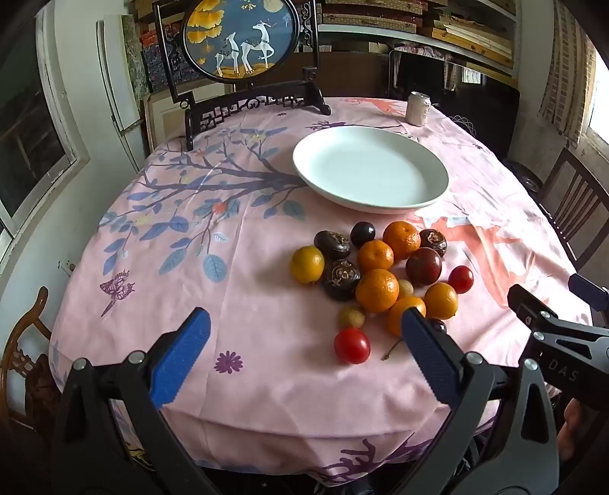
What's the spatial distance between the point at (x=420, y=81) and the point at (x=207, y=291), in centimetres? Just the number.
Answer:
302.2
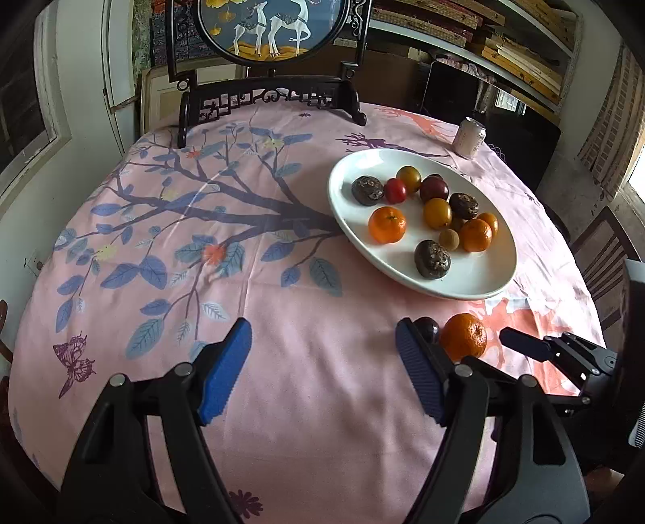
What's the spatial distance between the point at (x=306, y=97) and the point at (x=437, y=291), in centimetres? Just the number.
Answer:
48.6
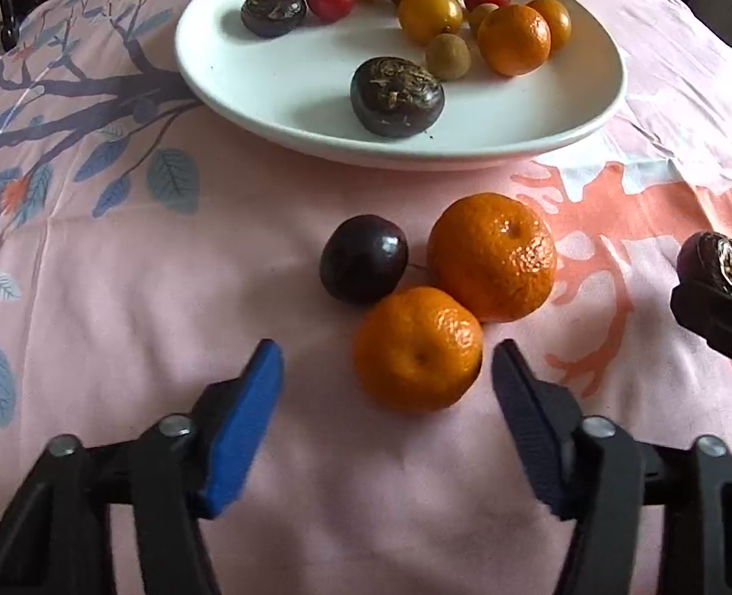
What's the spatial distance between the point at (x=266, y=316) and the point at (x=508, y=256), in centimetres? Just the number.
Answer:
8.4
